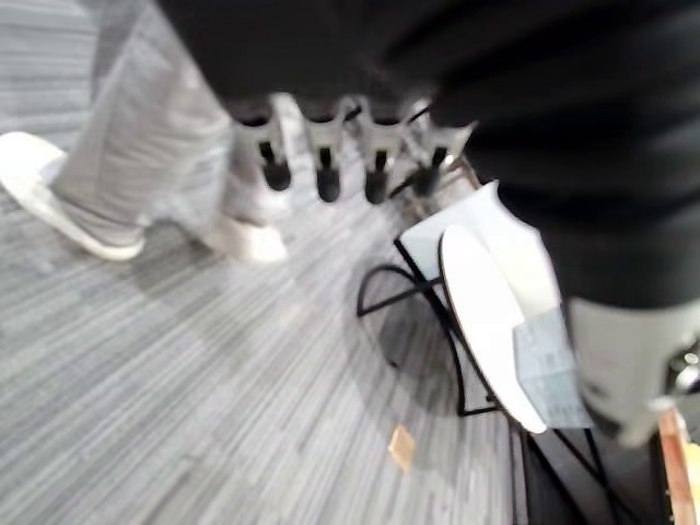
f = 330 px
pixel (549, 351) depth estimate (meters): 1.07
camera-to-pixel (636, 307) distance (meters): 0.11
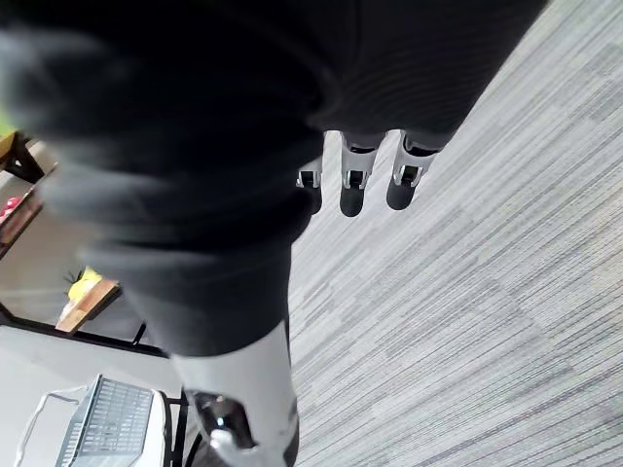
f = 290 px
pixel (535, 320) depth estimate (meters): 0.48
camera-to-pixel (609, 16) distance (meters): 0.53
